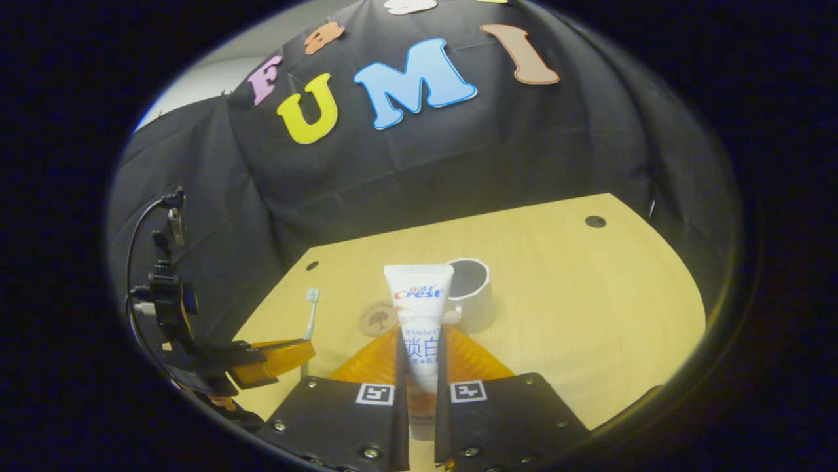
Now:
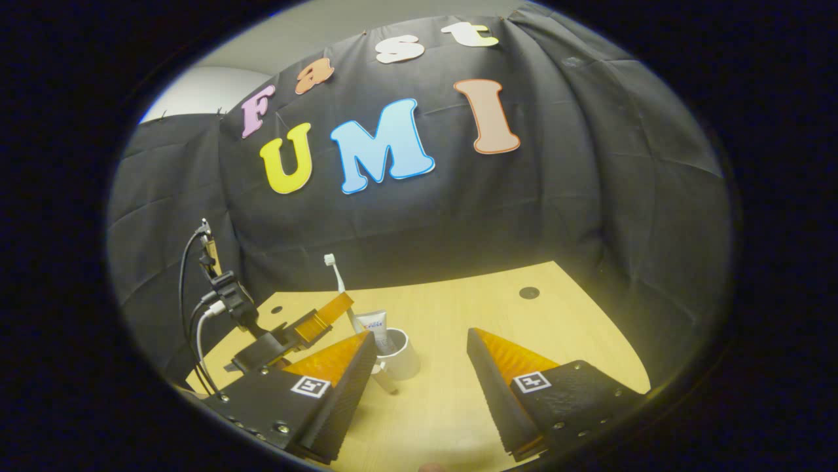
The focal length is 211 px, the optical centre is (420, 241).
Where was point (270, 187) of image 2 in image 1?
[293, 140]
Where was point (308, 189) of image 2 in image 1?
[336, 133]
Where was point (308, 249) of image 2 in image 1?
[342, 194]
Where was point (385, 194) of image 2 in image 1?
[424, 123]
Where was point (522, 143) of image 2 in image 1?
[560, 79]
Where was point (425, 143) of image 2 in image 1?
[463, 73]
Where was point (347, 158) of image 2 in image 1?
[377, 96]
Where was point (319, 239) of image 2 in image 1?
[353, 181]
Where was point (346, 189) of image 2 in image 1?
[378, 124]
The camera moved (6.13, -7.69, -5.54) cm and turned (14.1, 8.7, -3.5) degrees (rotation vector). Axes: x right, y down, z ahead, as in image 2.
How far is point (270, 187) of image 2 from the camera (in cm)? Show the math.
Match in image 1: (293, 140)
Lens distortion: too large to triangulate
Depth ≈ 76.2 cm
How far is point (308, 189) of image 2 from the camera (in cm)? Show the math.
Match in image 1: (336, 133)
Lens distortion: too large to triangulate
Depth ≈ 73.9 cm
